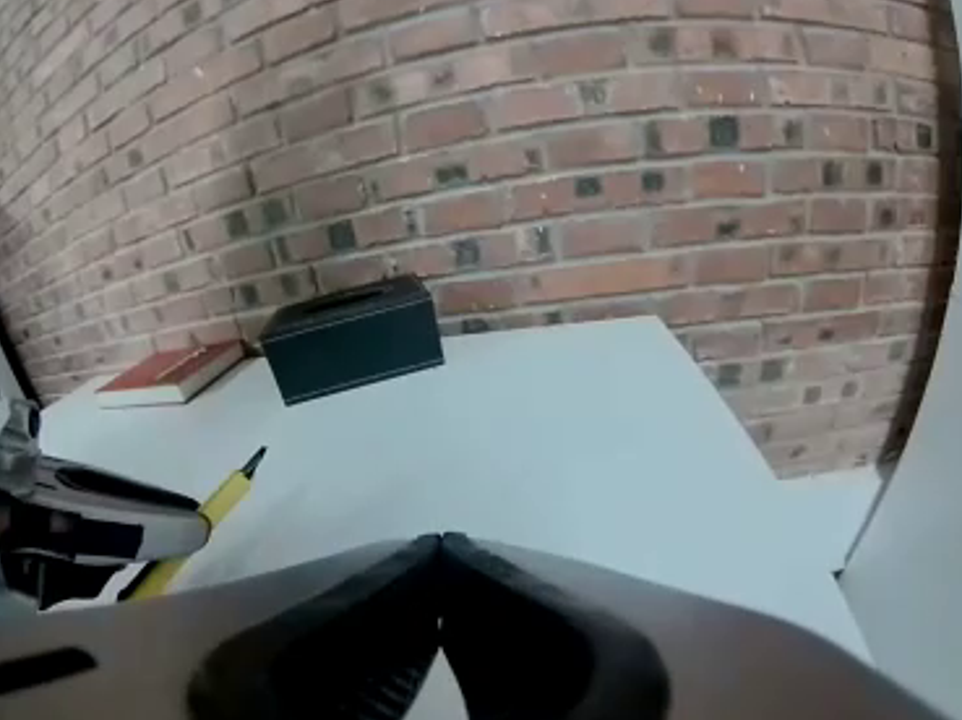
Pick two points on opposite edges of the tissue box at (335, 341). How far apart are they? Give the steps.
True size ≈ 19.7 cm
Edges: (268, 360), (434, 316)
Size in pixels = √((434 − 268)² + (360 − 316)²) = 172 px
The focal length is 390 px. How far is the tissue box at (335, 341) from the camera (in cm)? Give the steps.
Distance from the camera = focal length × true size ÷ size in pixels = 390 × 19.7 ÷ 172 = 44.7 cm
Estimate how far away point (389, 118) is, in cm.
47.2
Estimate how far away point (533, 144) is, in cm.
45.9
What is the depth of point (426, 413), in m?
0.384
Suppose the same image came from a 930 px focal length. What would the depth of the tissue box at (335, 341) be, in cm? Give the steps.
Distance from the camera = focal length × true size ÷ size in pixels = 930 × 19.7 ÷ 172 = 106.5 cm
